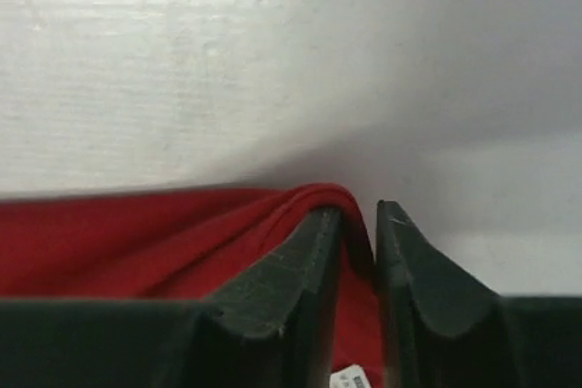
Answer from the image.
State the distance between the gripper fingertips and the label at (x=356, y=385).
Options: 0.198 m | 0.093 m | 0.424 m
0.093 m
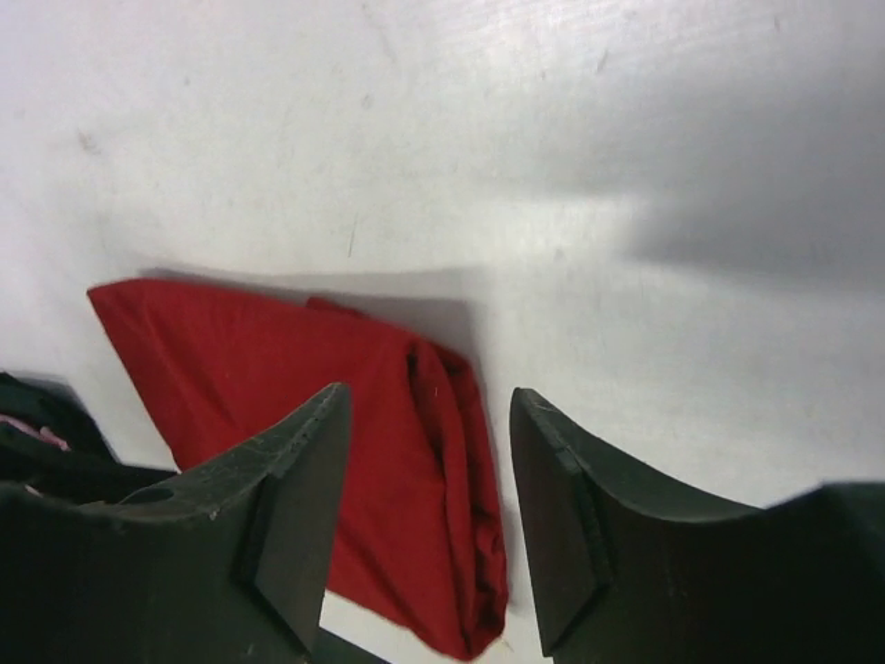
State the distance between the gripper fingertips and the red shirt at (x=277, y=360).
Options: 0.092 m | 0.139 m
0.139 m
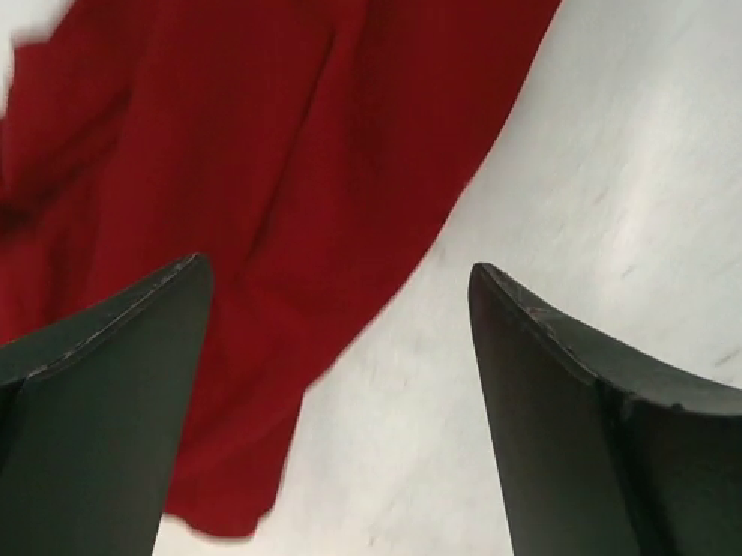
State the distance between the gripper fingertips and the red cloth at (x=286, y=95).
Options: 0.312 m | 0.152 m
0.152 m
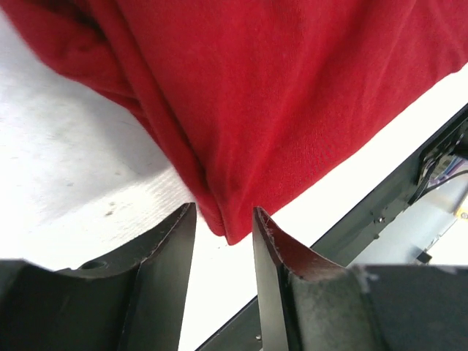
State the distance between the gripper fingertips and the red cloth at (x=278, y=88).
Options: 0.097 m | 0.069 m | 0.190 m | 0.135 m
0.069 m
